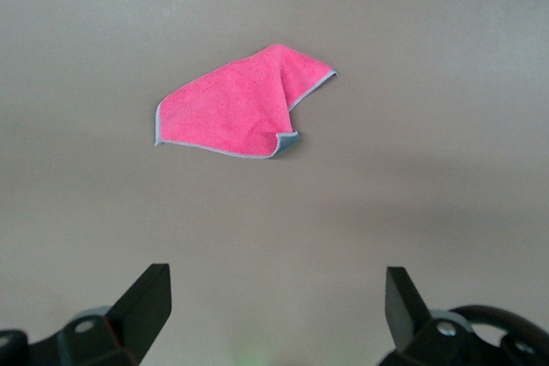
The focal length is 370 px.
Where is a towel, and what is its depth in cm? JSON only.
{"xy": [243, 110], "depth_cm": 55.8}
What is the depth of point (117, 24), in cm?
53.9
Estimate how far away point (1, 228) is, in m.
0.602
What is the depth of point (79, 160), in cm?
58.0
